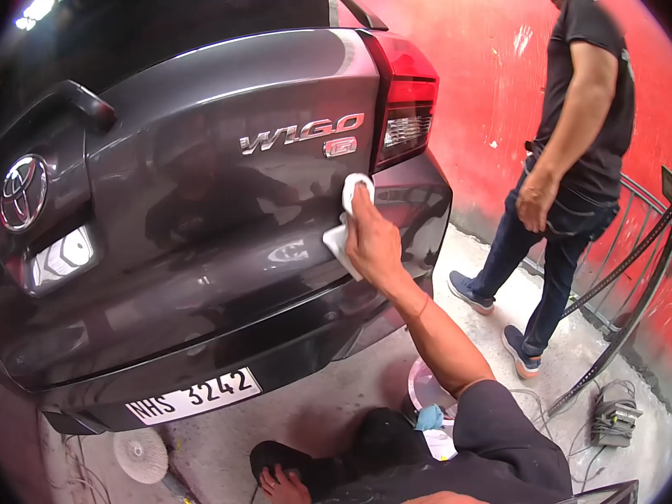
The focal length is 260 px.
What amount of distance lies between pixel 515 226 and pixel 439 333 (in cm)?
69.4

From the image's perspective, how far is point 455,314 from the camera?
44.77 inches

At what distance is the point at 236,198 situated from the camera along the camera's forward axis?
2.013 ft

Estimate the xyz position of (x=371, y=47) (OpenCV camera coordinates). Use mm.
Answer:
(55, -328, 314)

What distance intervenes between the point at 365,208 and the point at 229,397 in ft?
1.85

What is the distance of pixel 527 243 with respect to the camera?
0.77m

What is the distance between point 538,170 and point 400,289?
1.476ft

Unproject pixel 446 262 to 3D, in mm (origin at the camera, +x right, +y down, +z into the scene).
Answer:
(622, 56, 1366)

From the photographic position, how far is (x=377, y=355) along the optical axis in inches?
38.88

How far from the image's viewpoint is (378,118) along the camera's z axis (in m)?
0.36

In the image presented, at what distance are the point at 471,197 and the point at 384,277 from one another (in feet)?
6.42

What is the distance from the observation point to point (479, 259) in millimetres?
1522

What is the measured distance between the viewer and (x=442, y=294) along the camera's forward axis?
1.28 meters

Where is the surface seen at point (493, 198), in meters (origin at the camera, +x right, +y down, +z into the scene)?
(1.252, -0.433, 1.747)

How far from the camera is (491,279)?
0.98m

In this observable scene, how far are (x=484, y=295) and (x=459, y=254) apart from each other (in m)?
0.45

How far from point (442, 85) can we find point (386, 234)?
2093mm

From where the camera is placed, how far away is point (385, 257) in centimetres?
35.9
